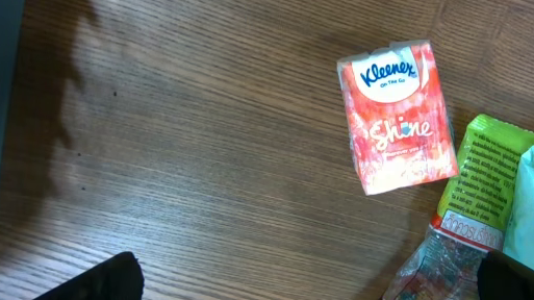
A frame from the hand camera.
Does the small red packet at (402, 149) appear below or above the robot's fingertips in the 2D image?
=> Above.
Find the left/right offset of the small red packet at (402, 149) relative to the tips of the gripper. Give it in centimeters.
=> Right by 4.8 cm.
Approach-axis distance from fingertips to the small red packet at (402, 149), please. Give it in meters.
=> Around 0.091 m.
